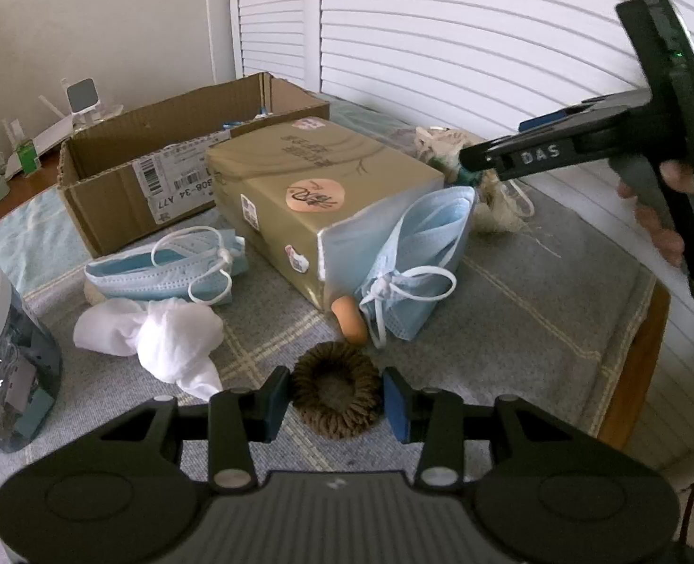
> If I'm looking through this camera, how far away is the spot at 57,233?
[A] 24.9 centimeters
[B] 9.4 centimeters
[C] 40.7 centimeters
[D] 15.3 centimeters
[A]
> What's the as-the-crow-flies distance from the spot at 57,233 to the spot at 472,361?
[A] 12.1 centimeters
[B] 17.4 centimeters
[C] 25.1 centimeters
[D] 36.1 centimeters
[D]
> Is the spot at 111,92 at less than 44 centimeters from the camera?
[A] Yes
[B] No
[B]
